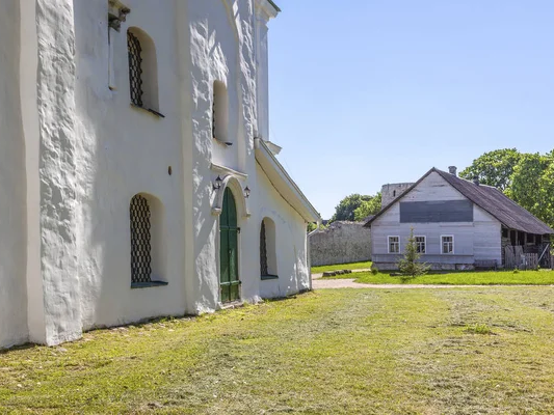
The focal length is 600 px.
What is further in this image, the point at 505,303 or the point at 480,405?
the point at 505,303

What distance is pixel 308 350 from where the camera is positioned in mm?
7155

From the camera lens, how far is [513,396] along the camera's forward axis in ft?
16.4

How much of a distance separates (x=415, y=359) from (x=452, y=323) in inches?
136

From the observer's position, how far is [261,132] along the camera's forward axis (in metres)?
16.7

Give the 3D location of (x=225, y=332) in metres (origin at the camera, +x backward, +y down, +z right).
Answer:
(-8.75, 1.82, -0.76)

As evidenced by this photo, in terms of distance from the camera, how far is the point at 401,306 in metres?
12.8

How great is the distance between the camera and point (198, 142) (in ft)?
39.0

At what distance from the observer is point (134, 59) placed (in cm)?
1089

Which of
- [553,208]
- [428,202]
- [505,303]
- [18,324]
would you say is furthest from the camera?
[553,208]

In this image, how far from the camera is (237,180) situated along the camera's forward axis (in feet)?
44.9

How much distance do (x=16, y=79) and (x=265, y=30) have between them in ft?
35.6

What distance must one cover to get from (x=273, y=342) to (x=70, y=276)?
9.33 ft

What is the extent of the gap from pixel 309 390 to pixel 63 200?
14.6 feet

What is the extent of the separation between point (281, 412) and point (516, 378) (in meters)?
2.47

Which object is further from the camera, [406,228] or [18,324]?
[406,228]

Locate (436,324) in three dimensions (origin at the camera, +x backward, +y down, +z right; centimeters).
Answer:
(-969, 189, 257)

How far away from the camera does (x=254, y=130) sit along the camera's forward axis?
15339 mm

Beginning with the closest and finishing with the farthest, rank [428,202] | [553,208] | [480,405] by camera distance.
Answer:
[480,405] < [428,202] < [553,208]

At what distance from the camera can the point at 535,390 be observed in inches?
205

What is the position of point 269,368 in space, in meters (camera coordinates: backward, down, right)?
(-6.10, 1.64, -0.07)

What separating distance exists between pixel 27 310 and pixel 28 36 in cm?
345

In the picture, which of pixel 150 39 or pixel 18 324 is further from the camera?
pixel 150 39
